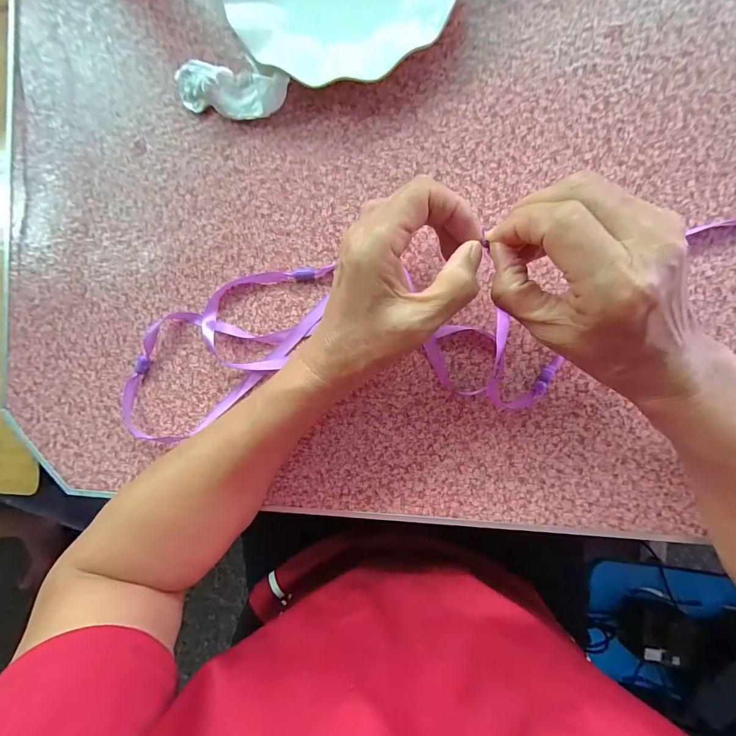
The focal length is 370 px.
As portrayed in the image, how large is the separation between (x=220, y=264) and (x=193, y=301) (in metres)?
0.037

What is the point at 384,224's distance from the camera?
18.8 centimetres

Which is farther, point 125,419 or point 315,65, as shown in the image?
point 125,419

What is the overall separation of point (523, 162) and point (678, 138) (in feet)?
0.350

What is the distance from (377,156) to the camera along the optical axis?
0.287m

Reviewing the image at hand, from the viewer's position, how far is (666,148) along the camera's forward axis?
263 millimetres

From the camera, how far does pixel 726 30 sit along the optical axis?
0.846 ft

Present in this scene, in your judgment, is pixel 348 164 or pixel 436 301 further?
pixel 348 164

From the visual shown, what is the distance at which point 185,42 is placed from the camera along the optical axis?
0.302 metres

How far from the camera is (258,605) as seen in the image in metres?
0.387

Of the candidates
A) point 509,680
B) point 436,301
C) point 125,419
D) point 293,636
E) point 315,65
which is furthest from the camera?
point 125,419

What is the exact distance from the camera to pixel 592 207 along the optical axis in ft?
0.544

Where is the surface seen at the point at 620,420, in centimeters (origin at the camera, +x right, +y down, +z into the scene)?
(18.2, 3.8, 26.6)

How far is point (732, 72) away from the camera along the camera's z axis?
25.8cm

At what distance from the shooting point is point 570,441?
0.887 ft

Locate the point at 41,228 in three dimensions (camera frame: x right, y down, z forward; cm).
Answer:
(-27.5, -11.8, 31.2)

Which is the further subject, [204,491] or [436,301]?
[204,491]

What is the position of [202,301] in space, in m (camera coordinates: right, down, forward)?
(-0.136, -0.055, 0.305)

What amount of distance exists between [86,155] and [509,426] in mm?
413

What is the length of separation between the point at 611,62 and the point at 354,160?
198 mm

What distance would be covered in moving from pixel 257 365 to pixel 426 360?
0.444ft

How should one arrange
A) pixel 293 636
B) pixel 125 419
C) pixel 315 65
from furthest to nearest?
pixel 125 419
pixel 315 65
pixel 293 636

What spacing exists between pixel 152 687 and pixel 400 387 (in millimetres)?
228
